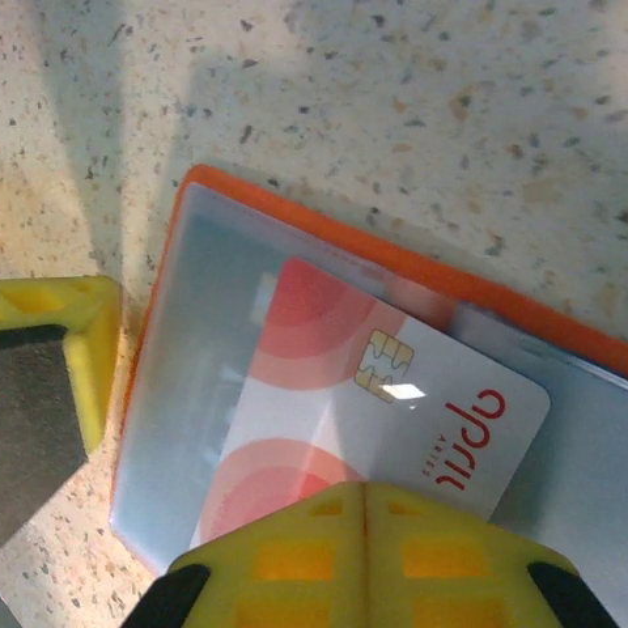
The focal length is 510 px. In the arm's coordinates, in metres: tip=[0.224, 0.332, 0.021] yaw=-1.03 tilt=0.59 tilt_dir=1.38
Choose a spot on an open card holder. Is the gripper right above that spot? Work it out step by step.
Open card holder: at (619, 353)
Where the gripper would land: (385, 492)
Offset right in the image ≈ 0.040 m
Offset up in the image ≈ 0.030 m
Image right, in the arm's axes = (cos(yaw), sin(yaw)) = (cos(-1.03), sin(-1.03)) = (0.515, -0.857)
Image up, in the arm's axes = (-sin(yaw), cos(yaw)) = (0.857, 0.515)
Move = offset right · image right + offset up · image up = 0.040 · (0.515, -0.857) + 0.030 · (0.857, 0.515) = (0.046, -0.019) m
New position = tip + move = (0.224, 0.332) + (0.046, -0.019) = (0.270, 0.313) m
Length of the move = √(0.046² + (-0.019)²) = 0.050 m
Lined up (within 0.02 m)? 0.050 ≥ 0.02, so no
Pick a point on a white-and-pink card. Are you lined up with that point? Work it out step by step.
White-and-pink card: at (370, 380)
Where the gripper would land: (385, 492)
Offset right in the image ≈ -0.002 m
Offset up in the image ≈ 0.022 m
Image right, in the arm's axes = (cos(yaw), sin(yaw)) = (cos(-1.03), sin(-1.03)) = (0.515, -0.857)
Image up, in the arm's axes = (-sin(yaw), cos(yaw)) = (0.857, 0.515)
Move = offset right · image right + offset up · image up = -0.002 · (0.515, -0.857) + 0.022 · (0.857, 0.515) = (0.018, 0.013) m
New position = tip + move = (0.224, 0.332) + (0.018, 0.013) = (0.242, 0.345) m
Length of the move = √(0.018² + 0.013²) = 0.022 m
Lined up (within 0.02 m)? 0.022 ≥ 0.02, so no
